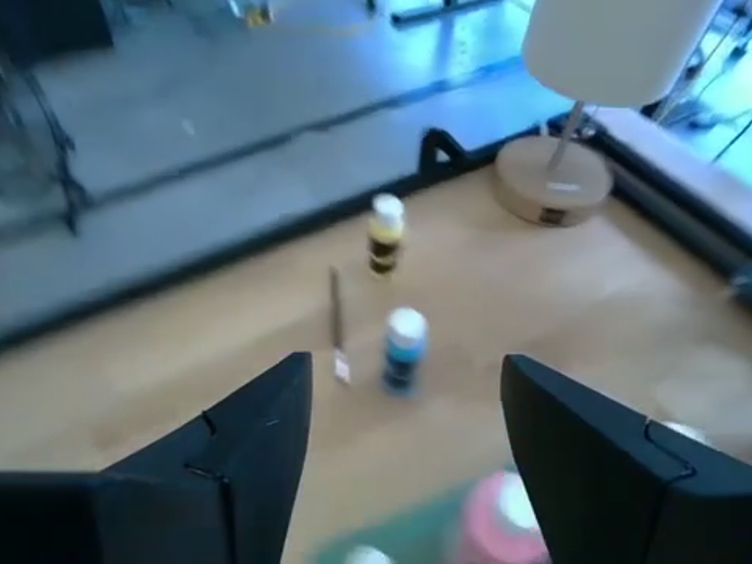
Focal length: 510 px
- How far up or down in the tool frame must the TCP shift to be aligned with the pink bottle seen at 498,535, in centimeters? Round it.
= down: 16
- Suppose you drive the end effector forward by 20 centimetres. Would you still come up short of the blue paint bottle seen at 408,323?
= Yes.
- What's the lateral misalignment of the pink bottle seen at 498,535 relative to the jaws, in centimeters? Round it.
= right: 7
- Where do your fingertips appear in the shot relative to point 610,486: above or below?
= Above.
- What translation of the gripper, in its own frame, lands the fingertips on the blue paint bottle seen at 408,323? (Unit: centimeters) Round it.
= right: 3, down: 11, forward: 28
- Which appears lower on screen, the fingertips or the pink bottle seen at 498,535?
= The pink bottle seen at 498,535.
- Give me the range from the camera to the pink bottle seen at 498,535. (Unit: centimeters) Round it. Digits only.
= 27
